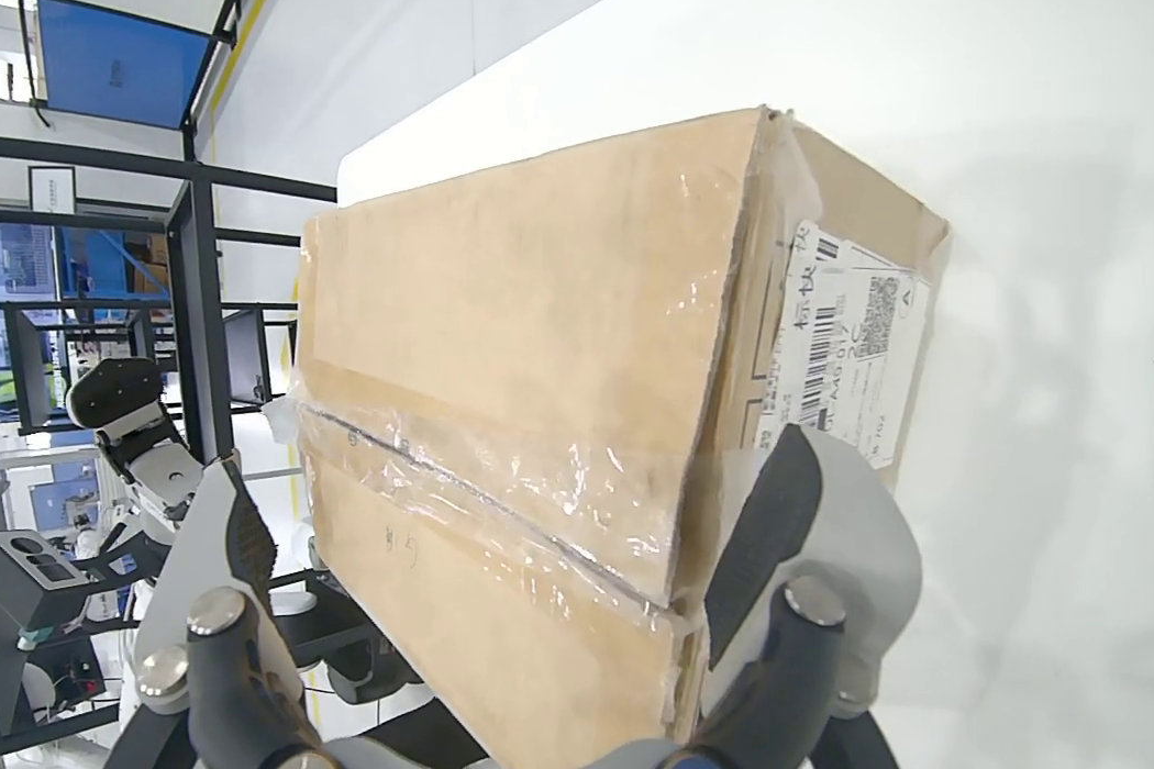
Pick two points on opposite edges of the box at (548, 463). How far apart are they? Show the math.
Actual size ≈ 35.4 cm
Edges: (315, 526), (915, 366)
Apparent size = √((915 - 315)² + (526 - 366)²) = 621 px
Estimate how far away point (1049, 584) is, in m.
0.195
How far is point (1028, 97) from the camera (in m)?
0.180
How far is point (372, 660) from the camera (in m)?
1.432
